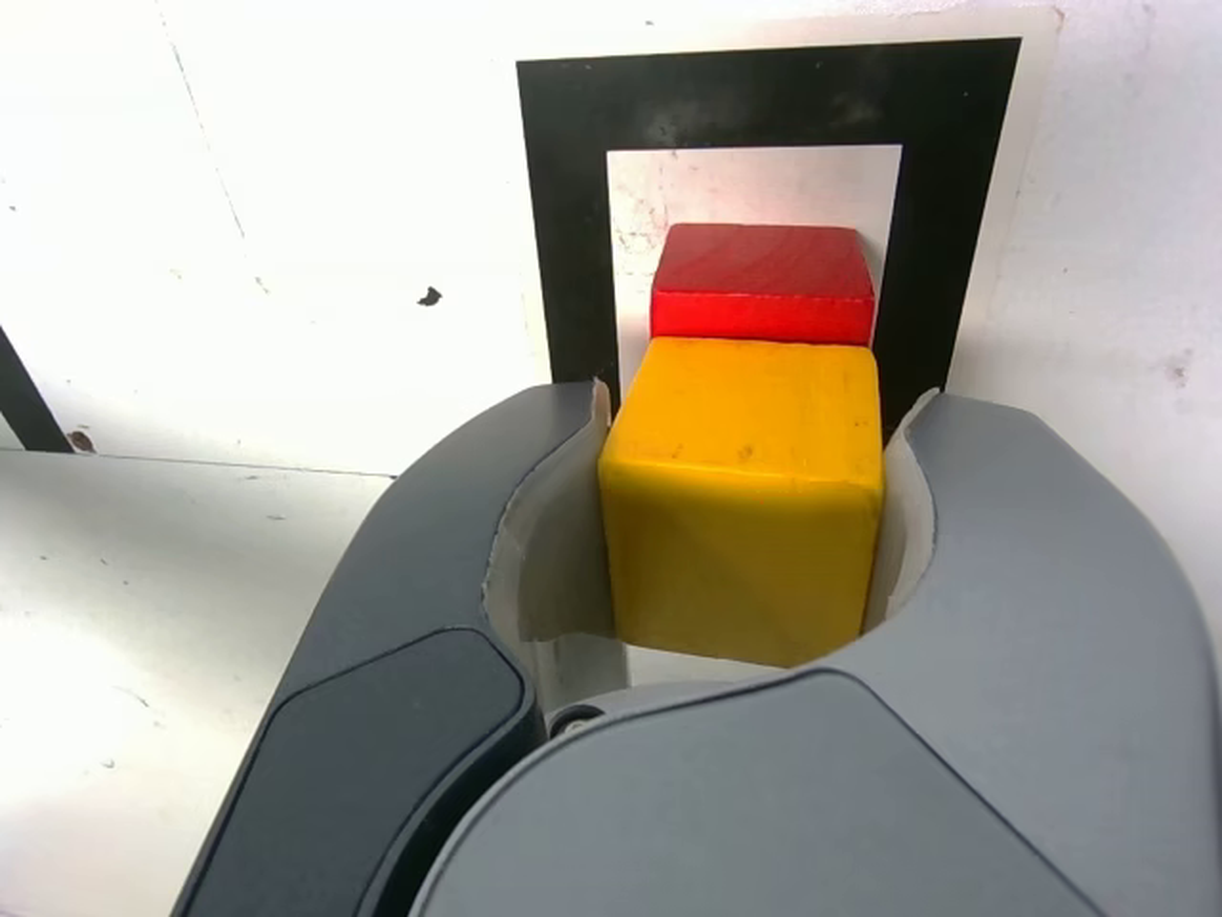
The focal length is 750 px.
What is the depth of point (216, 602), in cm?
28.0
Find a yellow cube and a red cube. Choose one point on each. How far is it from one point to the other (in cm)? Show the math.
Yellow cube: pixel (739, 467), depth ≈ 10.4 cm
Red cube: pixel (783, 285), depth ≈ 13.5 cm
Difference across the image ≈ 3.5 cm
Depth difference = 13.5 - 10.4 = 3.1 cm
Total distance = sqrt(difference across the image^2 + depth difference^2) = sqrt(3.5^2 + 3.1^2) = 4.7 cm
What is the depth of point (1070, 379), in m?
0.17
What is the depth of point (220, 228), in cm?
19.0
